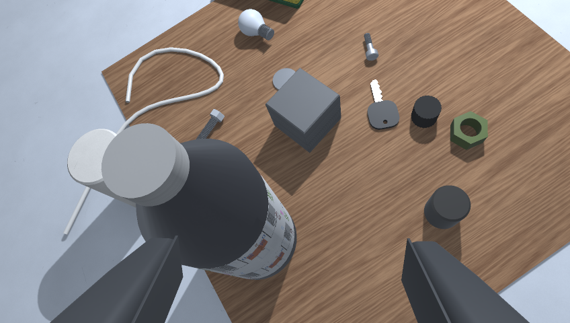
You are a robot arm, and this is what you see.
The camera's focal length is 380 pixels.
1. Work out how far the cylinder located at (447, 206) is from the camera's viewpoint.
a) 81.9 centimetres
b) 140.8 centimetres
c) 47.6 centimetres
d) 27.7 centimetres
d
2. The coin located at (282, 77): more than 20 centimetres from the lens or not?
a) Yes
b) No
a
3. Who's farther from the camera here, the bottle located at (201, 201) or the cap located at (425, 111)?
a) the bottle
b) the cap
b
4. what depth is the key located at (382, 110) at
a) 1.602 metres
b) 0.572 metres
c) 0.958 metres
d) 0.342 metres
d
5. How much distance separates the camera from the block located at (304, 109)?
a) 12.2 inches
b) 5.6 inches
a
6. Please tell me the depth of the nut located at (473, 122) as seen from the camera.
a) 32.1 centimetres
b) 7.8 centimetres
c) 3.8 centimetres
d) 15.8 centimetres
a
